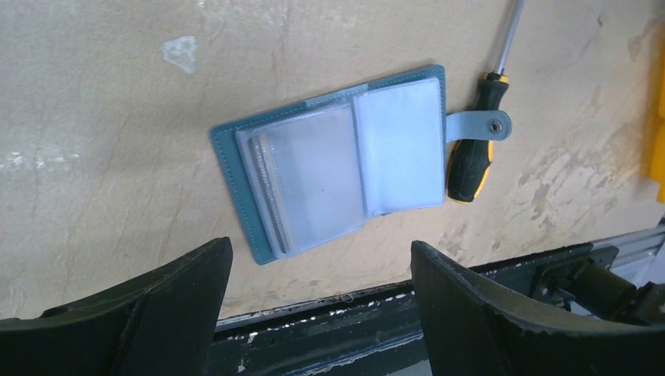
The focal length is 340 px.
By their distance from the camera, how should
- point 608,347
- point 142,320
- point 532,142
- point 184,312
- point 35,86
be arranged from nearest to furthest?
1. point 608,347
2. point 142,320
3. point 184,312
4. point 35,86
5. point 532,142

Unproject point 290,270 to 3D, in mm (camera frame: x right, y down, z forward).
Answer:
(-36, 61, 256)

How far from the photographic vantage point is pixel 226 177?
198mm

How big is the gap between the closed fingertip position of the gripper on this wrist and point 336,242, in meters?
0.118

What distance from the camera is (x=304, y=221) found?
22.2cm

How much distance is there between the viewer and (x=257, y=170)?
19.5cm

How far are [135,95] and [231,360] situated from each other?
20.6 cm

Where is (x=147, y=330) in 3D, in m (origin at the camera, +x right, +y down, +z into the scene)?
(-0.047, 0.034, 0.082)

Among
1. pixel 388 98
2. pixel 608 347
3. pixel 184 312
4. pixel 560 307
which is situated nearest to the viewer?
pixel 608 347

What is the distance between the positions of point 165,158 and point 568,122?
36.8cm

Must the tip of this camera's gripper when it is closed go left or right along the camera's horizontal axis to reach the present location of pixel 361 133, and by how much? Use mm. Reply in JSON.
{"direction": "right", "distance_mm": 23}

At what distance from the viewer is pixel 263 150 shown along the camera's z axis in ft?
0.627

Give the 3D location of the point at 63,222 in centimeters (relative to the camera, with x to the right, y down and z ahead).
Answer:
(-14.2, 1.6, 17.2)

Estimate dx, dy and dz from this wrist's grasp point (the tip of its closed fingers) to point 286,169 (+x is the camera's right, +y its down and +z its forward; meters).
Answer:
(-0.023, -0.037, 0.054)

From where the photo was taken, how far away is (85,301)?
0.080 meters

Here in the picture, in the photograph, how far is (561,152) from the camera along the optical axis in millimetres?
356

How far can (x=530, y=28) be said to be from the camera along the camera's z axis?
26.1 cm

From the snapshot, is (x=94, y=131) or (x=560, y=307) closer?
(x=94, y=131)

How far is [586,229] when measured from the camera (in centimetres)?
47.0

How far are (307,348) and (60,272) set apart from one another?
19.4 cm

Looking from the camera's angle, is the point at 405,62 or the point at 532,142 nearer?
the point at 405,62

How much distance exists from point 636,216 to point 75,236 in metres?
0.720

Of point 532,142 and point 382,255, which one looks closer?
point 382,255

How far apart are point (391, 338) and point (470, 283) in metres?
0.288

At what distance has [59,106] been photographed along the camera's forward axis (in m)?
0.152

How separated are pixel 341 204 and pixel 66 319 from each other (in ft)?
0.581

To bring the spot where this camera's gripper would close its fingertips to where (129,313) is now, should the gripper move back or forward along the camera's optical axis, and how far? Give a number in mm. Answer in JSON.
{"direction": "back", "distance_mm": 74}
